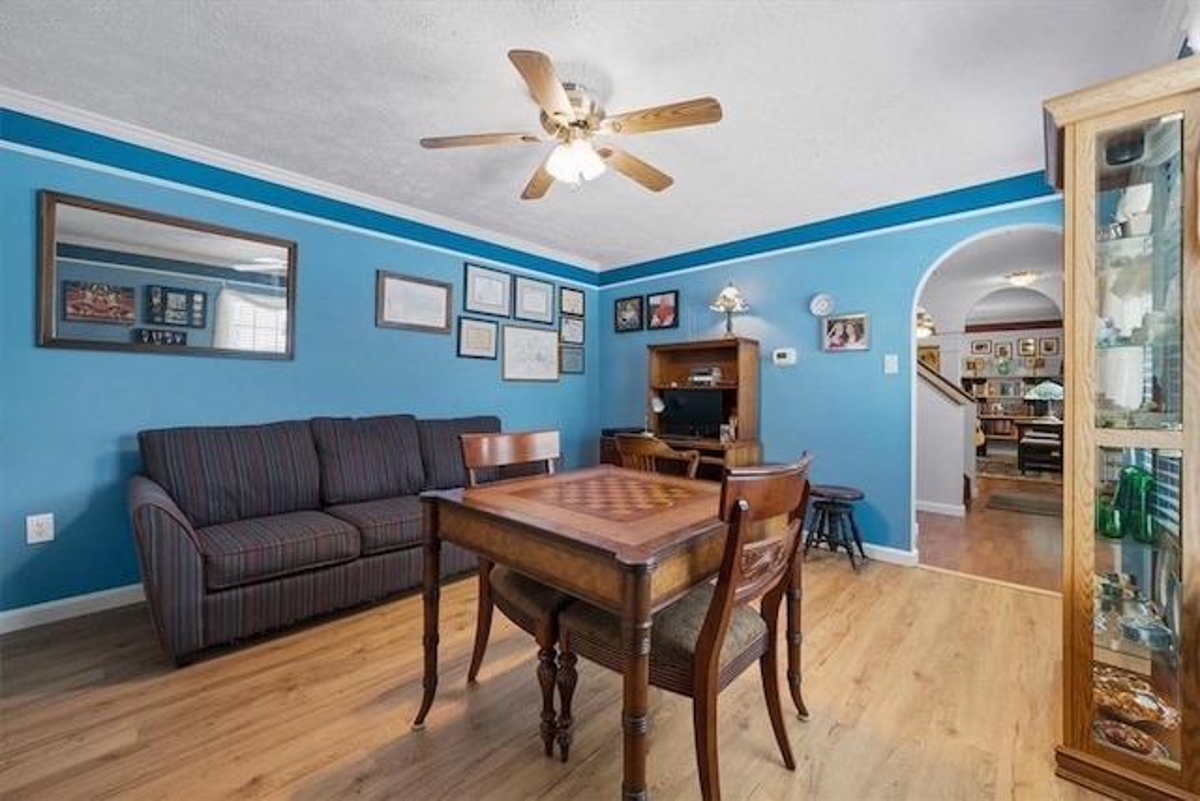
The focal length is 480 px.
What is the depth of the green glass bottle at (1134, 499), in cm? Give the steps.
Edges: (1133, 465), (1133, 539)
Actual size ≈ 22.4 cm
Apparent size = 539 - 465 = 74 px
Depth = focal length * actual size / apparent size = 480 * 22.4 / 74 = 145.3 cm
